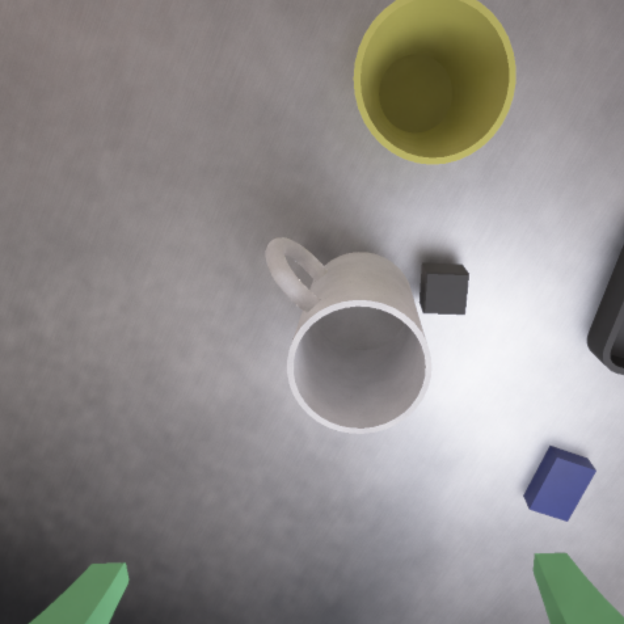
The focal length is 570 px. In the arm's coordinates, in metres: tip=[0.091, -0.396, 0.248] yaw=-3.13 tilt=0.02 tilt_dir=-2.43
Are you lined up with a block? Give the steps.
Block: pixel (443, 289)
Spot straight below the gripper: (353, 270)
Gap right in the picture ≈ 0.056 m
Gap up in the picture ≈ -0.008 m
Picture right, in the arm's axes = (cos(yaw), sin(yaw)) = (cos(-3.13), sin(-3.13)) = (-1.000, -0.012)
Picture up, in the arm's axes = (-sin(yaw), cos(yaw)) = (0.012, -1.000)
Move = gap right * picture right + gap up * picture up = 0.056 * (-1.000, -0.012) + (-0.008) * (0.012, -1.000) = (-0.056, 0.007) m
Target = tip + move = (0.091, -0.396) + (-0.056, 0.007) = (0.035, -0.389) m
Distance to move = sqrt((-0.056)^2 + 0.007^2) = 0.056 m
Lined up (within 0.02 m)? 0.056 >= 0.02, so no
